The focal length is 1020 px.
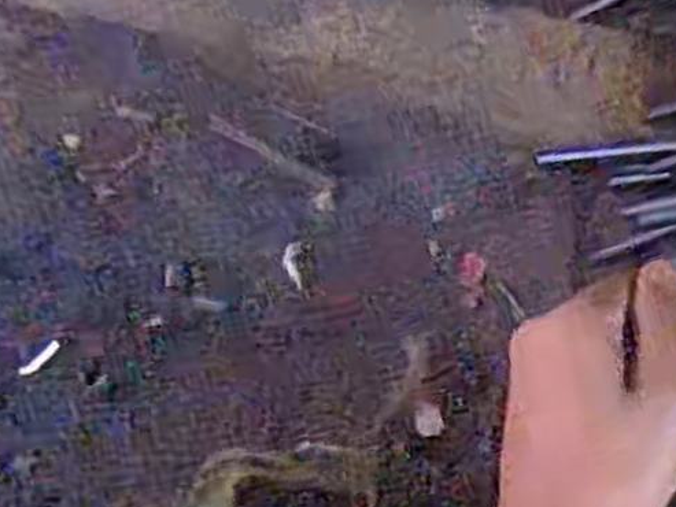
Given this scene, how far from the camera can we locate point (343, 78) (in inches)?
40.90

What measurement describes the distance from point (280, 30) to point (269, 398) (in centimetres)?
39.7

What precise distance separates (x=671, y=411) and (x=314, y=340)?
581 mm

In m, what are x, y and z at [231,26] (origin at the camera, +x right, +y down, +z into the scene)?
(-0.096, -0.224, 1.092)

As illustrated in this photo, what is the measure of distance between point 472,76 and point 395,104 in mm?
80

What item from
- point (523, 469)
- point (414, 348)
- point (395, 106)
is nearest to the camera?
point (523, 469)

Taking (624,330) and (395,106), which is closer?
(624,330)

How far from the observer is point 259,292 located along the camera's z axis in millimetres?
950

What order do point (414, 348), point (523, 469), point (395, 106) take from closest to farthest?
point (523, 469) → point (414, 348) → point (395, 106)

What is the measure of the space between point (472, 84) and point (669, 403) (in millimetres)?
695

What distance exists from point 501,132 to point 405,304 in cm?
20.0

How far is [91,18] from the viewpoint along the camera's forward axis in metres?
1.13

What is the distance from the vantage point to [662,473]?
339mm

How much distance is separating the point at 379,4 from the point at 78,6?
29.9cm

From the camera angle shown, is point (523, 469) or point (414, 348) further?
point (414, 348)

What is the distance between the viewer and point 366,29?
106.2 cm

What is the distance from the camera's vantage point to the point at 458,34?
1.03 metres

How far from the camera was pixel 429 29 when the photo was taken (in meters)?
1.04

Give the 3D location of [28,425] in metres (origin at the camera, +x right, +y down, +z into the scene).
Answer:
(-0.244, 0.144, 0.906)

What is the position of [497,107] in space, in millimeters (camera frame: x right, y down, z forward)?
(156, -140, 986)

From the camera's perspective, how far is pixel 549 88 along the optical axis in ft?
3.18

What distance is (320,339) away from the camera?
906mm
